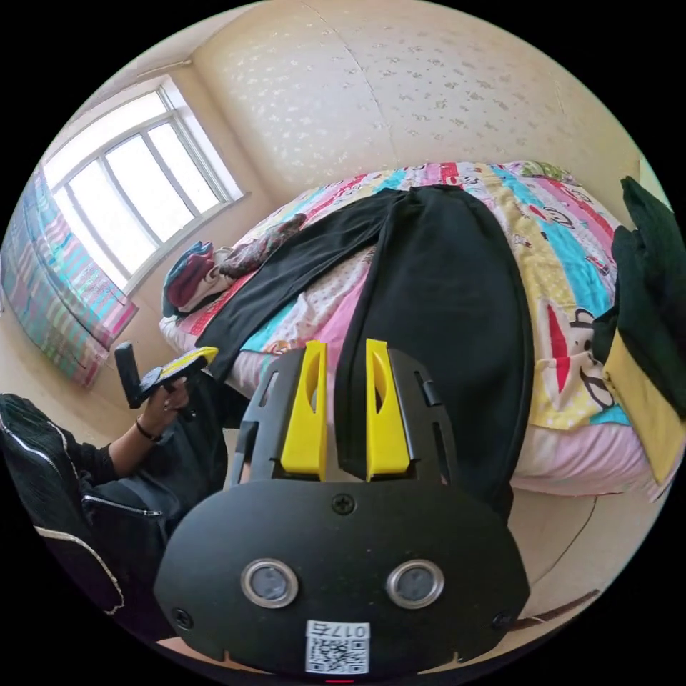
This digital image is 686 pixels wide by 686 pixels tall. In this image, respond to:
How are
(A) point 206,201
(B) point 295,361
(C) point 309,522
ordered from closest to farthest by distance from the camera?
(C) point 309,522 → (B) point 295,361 → (A) point 206,201

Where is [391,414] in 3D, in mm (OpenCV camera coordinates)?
(19, 26, 75)

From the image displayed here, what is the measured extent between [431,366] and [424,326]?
5.8cm

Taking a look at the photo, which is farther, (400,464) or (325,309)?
(325,309)

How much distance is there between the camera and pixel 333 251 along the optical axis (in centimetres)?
47.5

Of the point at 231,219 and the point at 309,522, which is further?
the point at 231,219

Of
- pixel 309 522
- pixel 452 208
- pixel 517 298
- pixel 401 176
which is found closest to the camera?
pixel 309 522

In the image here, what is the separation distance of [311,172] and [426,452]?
1.919 metres

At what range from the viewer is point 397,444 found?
2.55 inches

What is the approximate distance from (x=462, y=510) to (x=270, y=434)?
0.068 metres

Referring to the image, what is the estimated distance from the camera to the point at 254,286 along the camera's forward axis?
49.6 cm

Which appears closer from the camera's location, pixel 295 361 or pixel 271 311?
pixel 295 361

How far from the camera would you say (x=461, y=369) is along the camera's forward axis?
193 mm

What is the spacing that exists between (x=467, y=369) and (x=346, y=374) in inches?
5.57

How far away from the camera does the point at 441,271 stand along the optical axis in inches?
11.89

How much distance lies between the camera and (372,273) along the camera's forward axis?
341 mm

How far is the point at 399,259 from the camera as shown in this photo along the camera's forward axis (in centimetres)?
36.1

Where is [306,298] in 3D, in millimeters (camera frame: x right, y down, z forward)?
(-73, -102, 390)

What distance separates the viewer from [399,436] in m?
0.067

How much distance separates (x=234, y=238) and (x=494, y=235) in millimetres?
1775

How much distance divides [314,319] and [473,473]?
0.306 metres

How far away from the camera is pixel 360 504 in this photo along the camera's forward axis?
44mm

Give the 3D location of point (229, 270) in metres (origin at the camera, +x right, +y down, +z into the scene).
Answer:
(-0.410, -0.285, 0.625)
